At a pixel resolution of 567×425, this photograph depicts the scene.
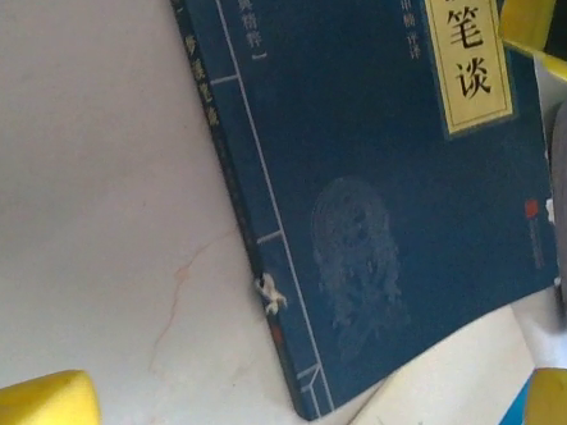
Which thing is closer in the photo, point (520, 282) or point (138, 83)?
point (138, 83)

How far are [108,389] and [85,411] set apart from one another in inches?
2.14

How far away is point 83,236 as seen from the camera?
0.136m

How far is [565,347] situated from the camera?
27.6cm

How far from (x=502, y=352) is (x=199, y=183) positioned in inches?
6.98

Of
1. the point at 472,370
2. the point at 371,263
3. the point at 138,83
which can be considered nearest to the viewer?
the point at 138,83

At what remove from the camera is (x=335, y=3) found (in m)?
0.158

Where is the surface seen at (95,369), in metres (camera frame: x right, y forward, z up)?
(-0.051, 0.139, -0.043)

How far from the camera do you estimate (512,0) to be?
0.508 feet

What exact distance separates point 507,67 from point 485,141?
0.030m

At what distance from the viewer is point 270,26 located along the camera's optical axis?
0.487 feet

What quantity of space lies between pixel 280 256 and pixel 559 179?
165 millimetres

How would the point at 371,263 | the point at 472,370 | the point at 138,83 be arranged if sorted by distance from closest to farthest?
the point at 138,83
the point at 371,263
the point at 472,370

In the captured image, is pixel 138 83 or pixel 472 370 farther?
pixel 472 370

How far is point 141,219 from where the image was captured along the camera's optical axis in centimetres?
14.3

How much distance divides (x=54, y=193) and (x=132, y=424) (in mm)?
69

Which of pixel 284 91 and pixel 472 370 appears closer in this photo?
pixel 284 91

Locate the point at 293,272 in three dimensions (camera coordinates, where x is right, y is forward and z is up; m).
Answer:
(0.003, 0.161, -0.019)

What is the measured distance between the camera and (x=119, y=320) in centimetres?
14.2

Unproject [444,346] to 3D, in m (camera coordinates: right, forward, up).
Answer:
(0.070, 0.217, -0.058)

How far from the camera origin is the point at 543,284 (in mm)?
219

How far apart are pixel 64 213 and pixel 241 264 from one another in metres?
0.055

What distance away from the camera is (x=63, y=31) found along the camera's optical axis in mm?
129
